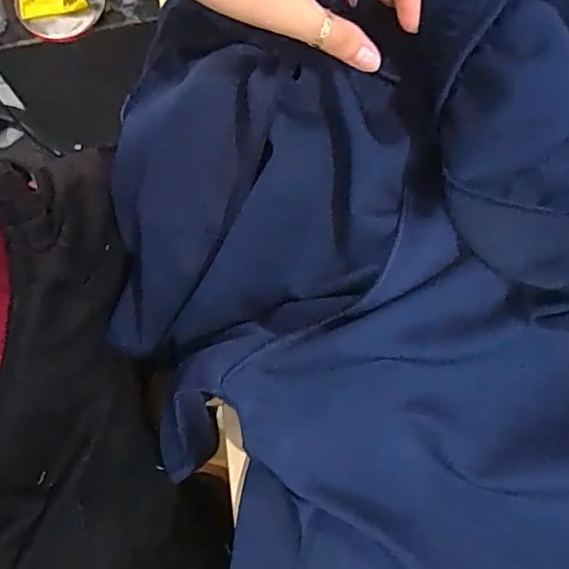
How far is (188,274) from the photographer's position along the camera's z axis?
0.385 m

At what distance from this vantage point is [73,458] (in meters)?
0.422

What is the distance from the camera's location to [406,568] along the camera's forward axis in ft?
1.161

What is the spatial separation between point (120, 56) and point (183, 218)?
0.640 m

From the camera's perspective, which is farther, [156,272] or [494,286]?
[156,272]

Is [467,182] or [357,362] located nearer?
[467,182]

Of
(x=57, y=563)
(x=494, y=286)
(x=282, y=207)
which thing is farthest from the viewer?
(x=57, y=563)

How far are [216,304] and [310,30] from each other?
183 millimetres

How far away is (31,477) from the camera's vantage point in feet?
1.328

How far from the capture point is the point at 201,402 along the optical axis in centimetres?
39.6

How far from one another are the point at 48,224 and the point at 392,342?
256 mm

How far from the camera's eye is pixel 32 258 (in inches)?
15.20

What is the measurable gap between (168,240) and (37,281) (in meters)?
0.096

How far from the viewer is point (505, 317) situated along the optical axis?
1.064ft

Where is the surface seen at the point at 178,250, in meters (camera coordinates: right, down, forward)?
(-0.075, -0.024, 0.389)

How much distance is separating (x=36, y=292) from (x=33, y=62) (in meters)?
0.686

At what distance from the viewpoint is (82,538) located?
1.389ft

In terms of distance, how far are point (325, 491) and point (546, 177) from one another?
9.10 inches

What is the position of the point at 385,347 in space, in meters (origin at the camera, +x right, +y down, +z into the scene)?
(0.061, 0.038, 0.333)

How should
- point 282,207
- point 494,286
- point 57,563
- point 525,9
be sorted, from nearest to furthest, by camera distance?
point 525,9
point 494,286
point 282,207
point 57,563

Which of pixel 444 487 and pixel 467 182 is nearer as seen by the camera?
pixel 467 182

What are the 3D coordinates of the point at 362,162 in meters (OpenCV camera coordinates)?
(0.046, -0.071, 0.326)

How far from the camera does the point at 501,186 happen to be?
292mm
